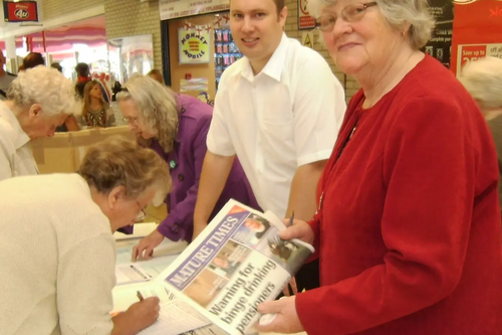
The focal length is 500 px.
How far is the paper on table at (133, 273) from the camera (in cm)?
205.1
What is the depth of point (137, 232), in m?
2.748
